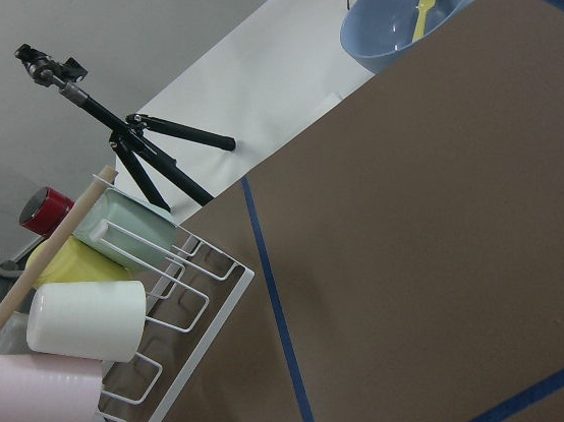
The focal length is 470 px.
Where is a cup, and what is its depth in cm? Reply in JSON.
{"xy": [83, 319], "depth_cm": 40.5}
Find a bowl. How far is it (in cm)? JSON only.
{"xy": [378, 26], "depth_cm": 70.5}
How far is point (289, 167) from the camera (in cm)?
57.5
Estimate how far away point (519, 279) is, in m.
0.351
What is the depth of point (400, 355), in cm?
37.2
